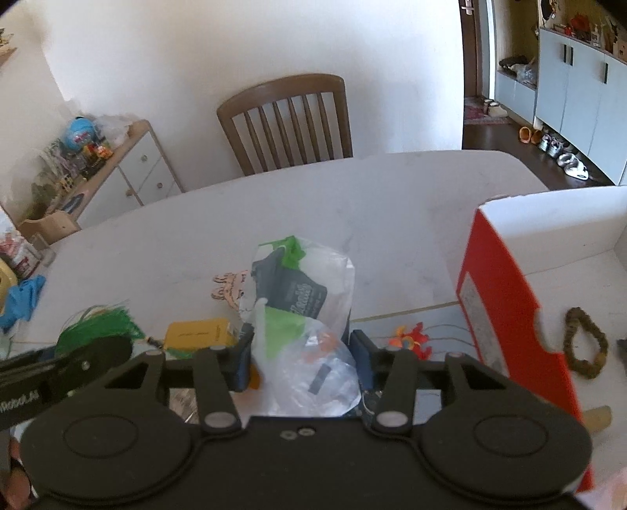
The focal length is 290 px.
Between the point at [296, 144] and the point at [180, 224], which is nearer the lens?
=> the point at [180, 224]
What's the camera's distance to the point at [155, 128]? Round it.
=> 99 centimeters
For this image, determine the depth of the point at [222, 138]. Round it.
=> 107 centimeters
